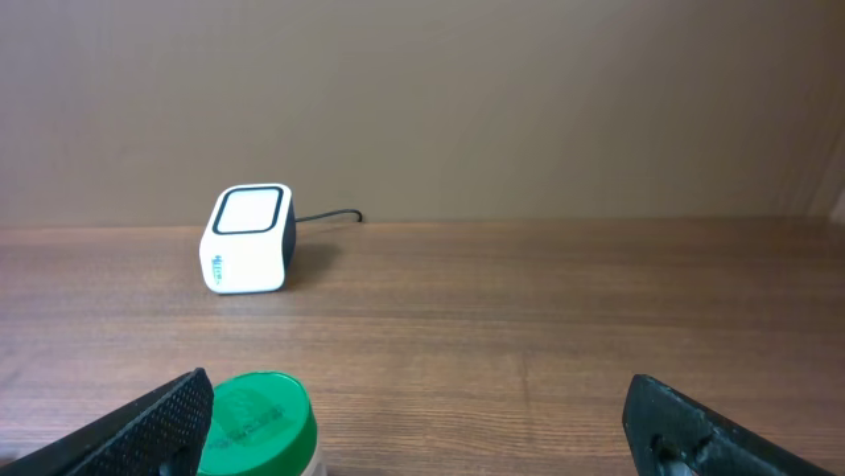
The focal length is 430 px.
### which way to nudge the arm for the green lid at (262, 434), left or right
left

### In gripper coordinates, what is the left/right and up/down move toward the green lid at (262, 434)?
left 7.6 centimeters and down 10.0 centimeters

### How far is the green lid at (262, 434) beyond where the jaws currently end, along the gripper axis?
7.4 centimeters

